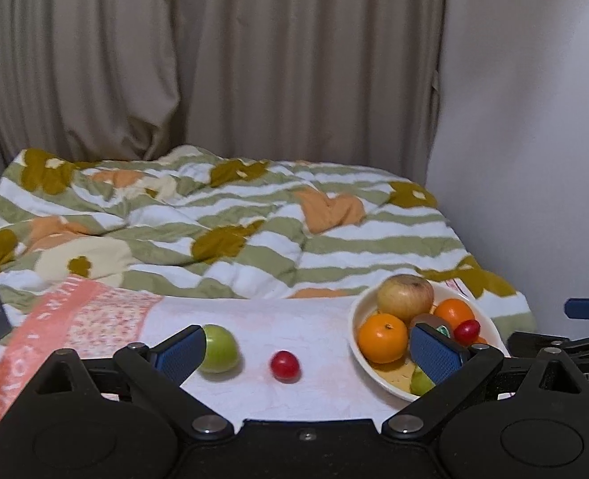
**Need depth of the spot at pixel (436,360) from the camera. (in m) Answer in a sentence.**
The z-distance from the camera to the spot at pixel (436,360) is 0.112 metres.

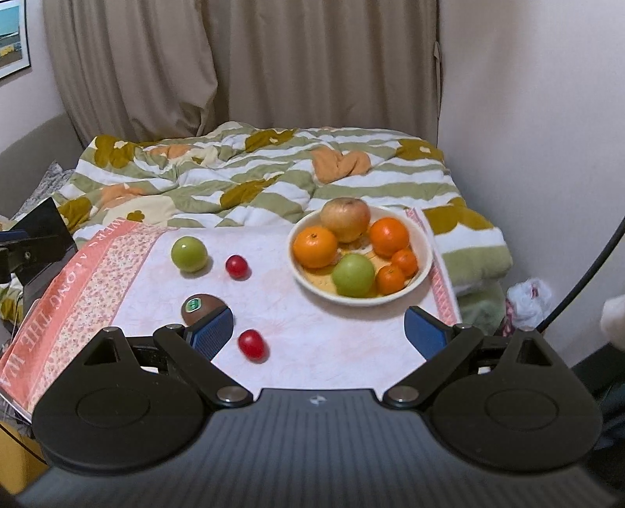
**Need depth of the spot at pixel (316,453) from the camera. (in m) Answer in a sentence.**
The z-distance from the camera to the spot at pixel (316,453) is 0.041 metres.

